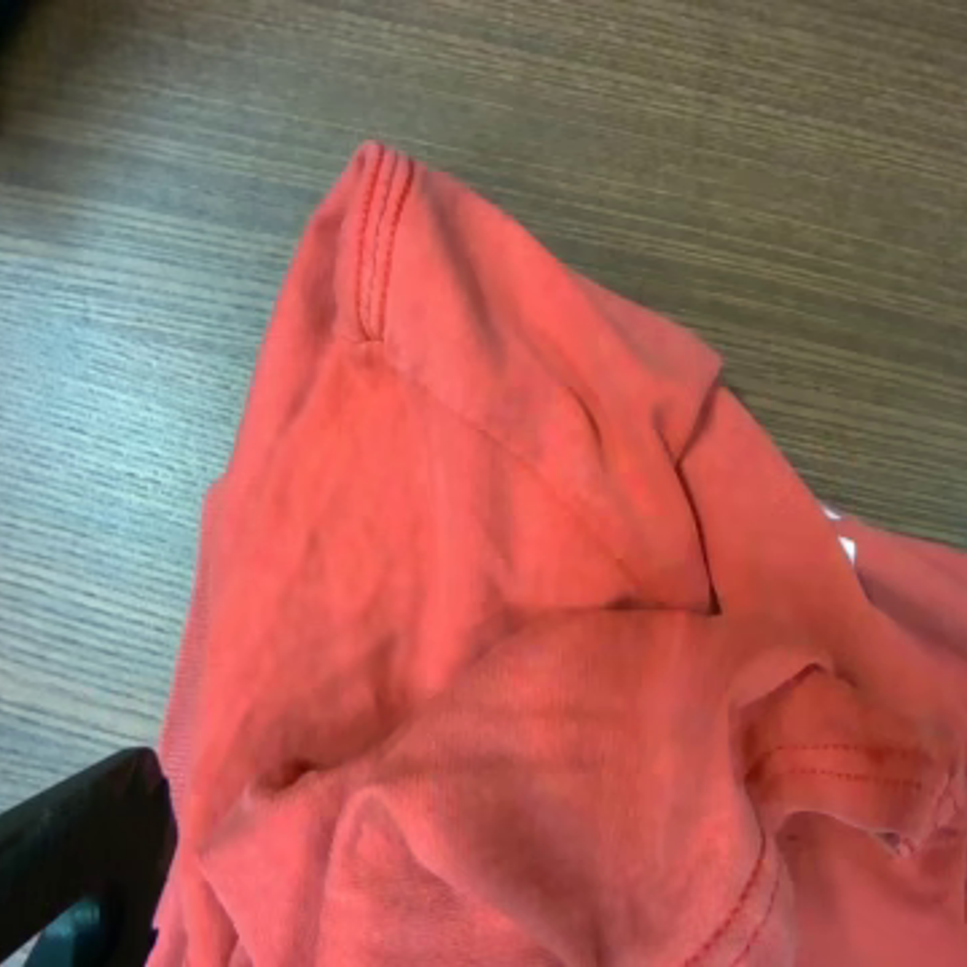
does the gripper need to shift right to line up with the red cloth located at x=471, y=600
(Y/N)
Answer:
N
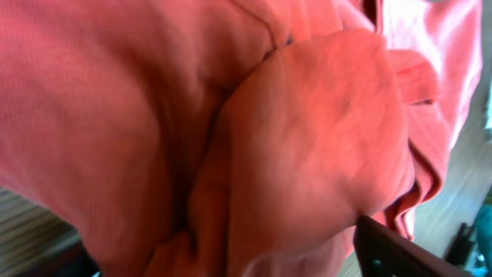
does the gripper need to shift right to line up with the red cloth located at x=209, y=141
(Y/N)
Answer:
N
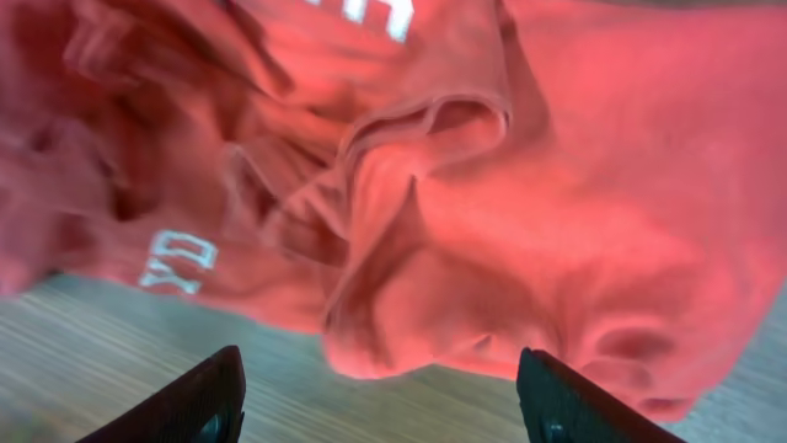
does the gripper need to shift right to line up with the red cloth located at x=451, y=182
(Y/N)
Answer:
Y
